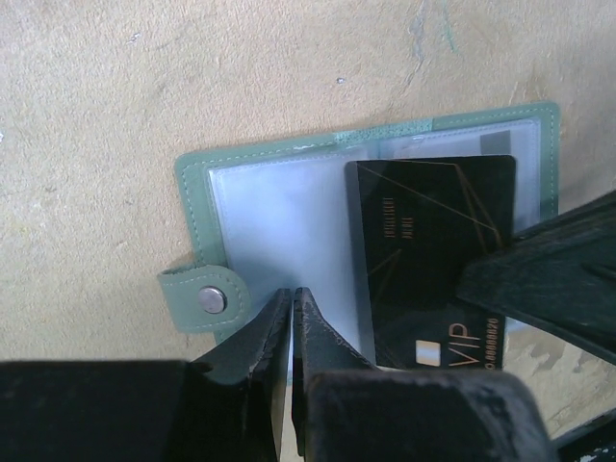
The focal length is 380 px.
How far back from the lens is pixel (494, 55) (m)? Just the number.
0.152
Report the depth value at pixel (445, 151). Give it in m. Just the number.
0.157
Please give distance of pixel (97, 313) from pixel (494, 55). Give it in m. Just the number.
0.187
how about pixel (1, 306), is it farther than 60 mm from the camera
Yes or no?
Yes.
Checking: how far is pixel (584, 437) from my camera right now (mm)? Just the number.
228
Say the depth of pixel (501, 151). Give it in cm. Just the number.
16.3
